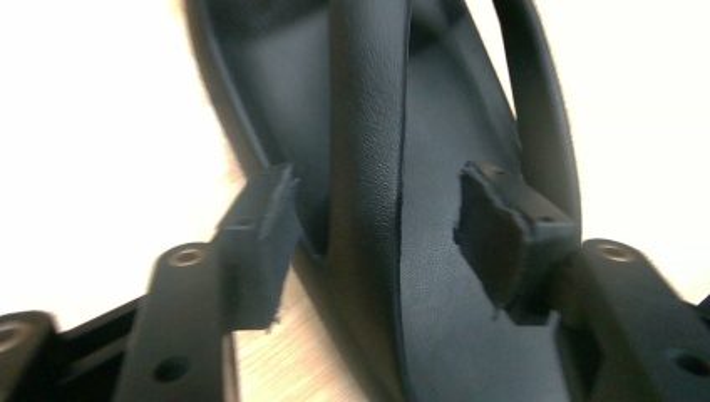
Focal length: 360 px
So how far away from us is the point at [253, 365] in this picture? Looks like 14.2 centimetres.
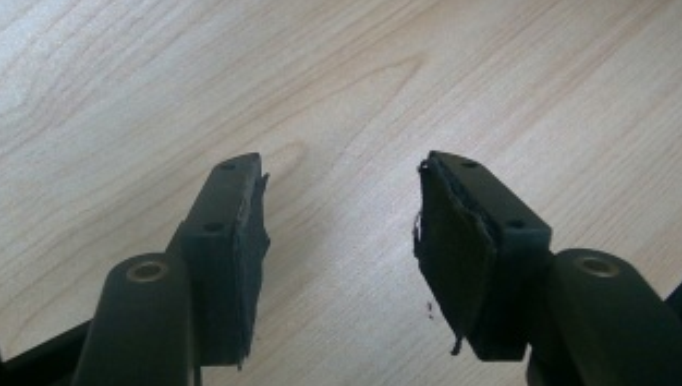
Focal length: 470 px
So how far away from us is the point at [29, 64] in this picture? Looks like 12.8 centimetres.
